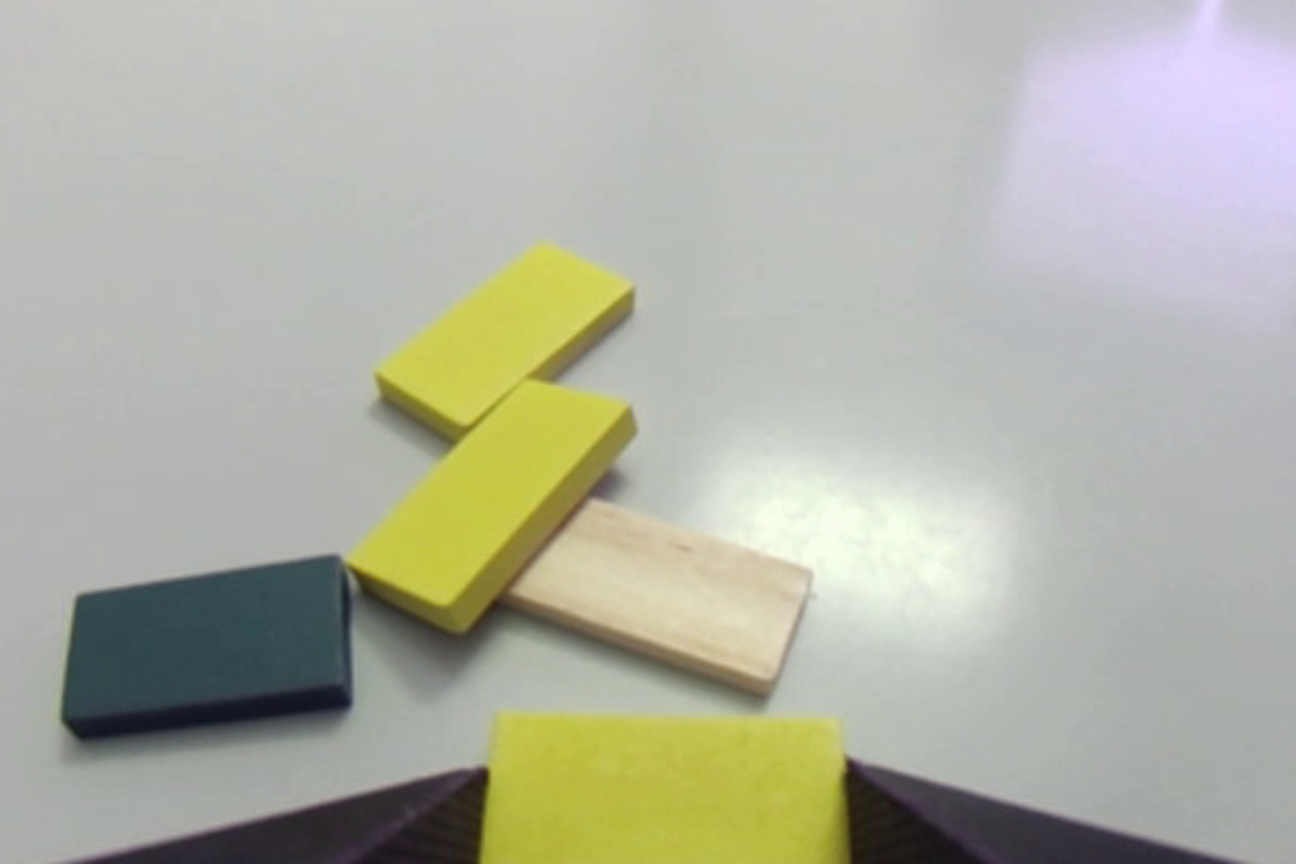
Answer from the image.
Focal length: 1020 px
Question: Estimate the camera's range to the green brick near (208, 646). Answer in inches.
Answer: About 4.9 in.

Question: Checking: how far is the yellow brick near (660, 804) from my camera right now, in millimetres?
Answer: Maybe 142 mm.

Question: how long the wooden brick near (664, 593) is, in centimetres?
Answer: 3.5 cm or so.

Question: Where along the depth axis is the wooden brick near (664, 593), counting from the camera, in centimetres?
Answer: Maybe 13.3 cm.

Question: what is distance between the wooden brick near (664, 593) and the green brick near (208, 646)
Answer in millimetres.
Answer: About 62 mm apart.

